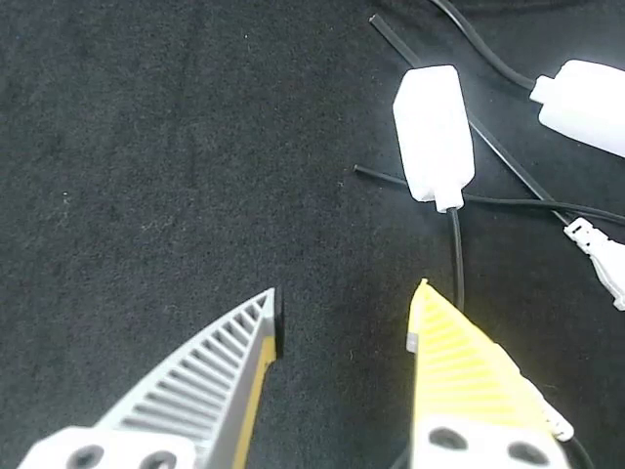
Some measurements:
How far should the jaws open to grab the white socket (m)? Roughly is fine.
0.03 metres
The white socket, length end to end?
A. 0.06 metres
B. 0.10 metres
C. 0.03 metres
A
